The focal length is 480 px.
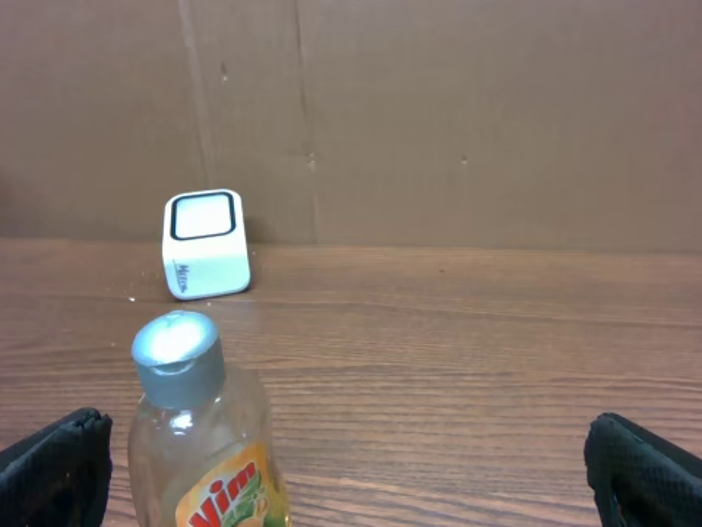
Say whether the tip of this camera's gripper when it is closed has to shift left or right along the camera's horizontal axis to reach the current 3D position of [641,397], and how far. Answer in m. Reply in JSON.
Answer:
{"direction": "right", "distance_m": 0.220}

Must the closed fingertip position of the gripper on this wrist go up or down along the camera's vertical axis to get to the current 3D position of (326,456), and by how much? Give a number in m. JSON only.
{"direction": "down", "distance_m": 0.097}

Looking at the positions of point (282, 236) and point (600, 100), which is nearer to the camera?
point (600, 100)

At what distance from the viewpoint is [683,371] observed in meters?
0.377

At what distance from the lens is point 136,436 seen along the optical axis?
184 millimetres

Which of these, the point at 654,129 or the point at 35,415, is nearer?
the point at 35,415

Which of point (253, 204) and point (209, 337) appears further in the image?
point (253, 204)

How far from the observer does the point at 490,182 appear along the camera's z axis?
0.578 meters

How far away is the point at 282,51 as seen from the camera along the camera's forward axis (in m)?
0.559

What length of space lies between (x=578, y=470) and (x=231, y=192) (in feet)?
1.526

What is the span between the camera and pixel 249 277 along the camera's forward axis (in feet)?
1.748

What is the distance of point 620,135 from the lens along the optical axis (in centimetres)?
52.7

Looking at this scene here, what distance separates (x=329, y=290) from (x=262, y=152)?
21.4cm

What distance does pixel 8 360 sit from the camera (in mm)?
443

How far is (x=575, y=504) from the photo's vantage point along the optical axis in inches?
10.97

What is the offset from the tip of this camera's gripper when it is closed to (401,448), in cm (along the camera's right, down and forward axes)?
(3.3, 9.3, 23.0)

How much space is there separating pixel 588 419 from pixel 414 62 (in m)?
0.407

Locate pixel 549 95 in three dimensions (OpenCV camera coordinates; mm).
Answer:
(222, -187, 523)

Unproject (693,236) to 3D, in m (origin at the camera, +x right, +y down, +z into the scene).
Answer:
(0.414, -0.033, 0.559)

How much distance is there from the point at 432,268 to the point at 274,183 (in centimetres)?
23.8

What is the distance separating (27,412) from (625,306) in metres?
0.547

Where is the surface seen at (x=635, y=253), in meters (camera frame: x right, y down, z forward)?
(0.351, -0.012, 0.575)

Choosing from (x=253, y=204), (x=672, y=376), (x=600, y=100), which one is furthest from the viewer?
(x=253, y=204)

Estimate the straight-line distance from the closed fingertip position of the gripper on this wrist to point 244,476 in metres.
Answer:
0.116

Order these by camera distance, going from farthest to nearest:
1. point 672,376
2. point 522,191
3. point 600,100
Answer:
point 522,191
point 600,100
point 672,376

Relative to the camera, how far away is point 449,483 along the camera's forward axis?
0.976ft

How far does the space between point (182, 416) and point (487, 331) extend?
32.9cm
